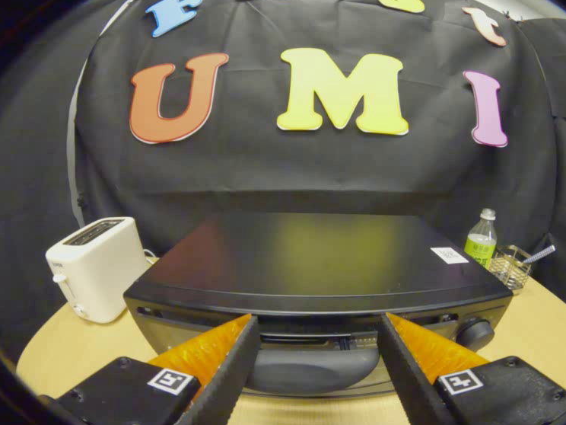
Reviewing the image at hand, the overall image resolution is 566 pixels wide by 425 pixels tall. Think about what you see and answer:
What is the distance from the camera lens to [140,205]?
61.3 cm

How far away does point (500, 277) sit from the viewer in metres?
0.358

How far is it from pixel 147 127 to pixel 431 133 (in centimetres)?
74.9

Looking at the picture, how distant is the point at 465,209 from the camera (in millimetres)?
570

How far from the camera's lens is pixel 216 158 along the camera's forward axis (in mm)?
580

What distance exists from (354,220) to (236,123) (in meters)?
0.419

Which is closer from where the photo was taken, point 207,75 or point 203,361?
point 203,361

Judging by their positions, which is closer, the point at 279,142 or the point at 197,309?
the point at 197,309

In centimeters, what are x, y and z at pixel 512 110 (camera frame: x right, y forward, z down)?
(73.0, 48.8, -42.7)

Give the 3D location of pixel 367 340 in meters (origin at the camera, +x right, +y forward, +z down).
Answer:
(0.052, 0.134, 0.095)

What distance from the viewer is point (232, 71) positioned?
55.0 cm

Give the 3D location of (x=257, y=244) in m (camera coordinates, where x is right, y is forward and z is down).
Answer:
(-0.026, 0.245, 0.035)

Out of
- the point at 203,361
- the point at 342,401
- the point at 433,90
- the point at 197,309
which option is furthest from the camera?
the point at 433,90

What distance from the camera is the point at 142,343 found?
0.980 ft

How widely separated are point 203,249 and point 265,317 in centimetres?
12.0

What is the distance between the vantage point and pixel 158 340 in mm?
171

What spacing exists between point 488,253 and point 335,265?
0.334 meters

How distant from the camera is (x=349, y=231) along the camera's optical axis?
273 mm

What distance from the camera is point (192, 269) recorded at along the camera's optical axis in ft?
0.644

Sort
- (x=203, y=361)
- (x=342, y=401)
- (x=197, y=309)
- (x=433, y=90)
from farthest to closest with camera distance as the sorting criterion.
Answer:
(x=433, y=90) → (x=342, y=401) → (x=197, y=309) → (x=203, y=361)

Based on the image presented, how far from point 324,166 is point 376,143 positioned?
0.478 feet

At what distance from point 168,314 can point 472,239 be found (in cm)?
45.6

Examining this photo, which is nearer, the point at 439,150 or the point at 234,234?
the point at 234,234
